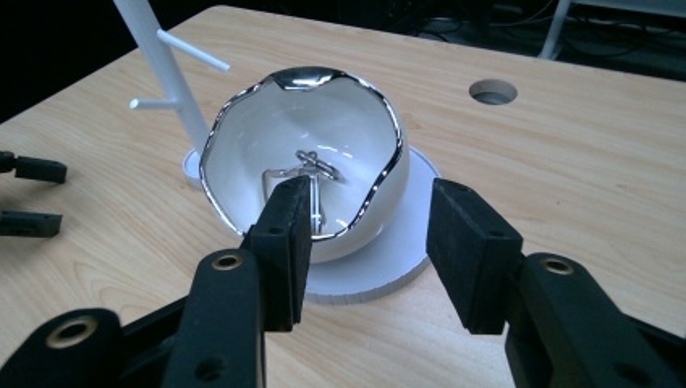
- Along the viewing direction, how far away is point 405,65, in inches? Tell me briefly.
- The camera is 17.3 inches from point 405,65.
- From this vantage point, how far off is point 479,136, in inches? Tell me briefly.
- I'd say 13.4 inches.
- For the log: distance between point 188,223 and point 28,164, in inches? Tell me briefly.
- roughly 7.2 inches
- Is it the case that point 228,223 is closer to the camera than point 188,223? True or false?
- True
- Depth estimate for point 515,34, please. Measure in inches. Tell me briefly.
- Point 515,34 sits about 67.6 inches away.
- Point 601,113 — depth, in inches? Tell me briefly.
- Roughly 13.4 inches.
